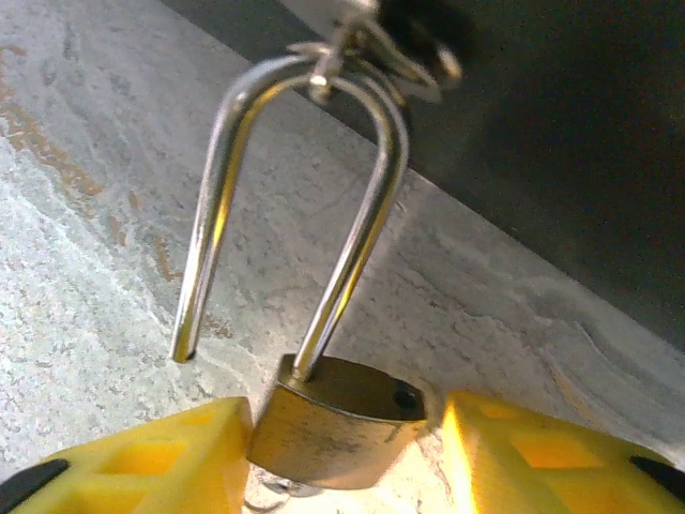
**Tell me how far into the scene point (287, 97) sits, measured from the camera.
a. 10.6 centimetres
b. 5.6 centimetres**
a

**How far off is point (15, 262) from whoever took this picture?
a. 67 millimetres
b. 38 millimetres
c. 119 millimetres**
c

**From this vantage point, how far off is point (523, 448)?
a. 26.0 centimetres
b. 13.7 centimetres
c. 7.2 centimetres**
c

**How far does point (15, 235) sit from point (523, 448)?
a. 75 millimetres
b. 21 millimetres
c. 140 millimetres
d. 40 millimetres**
c

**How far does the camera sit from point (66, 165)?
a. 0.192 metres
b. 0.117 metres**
b

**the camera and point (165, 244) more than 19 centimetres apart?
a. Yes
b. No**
b

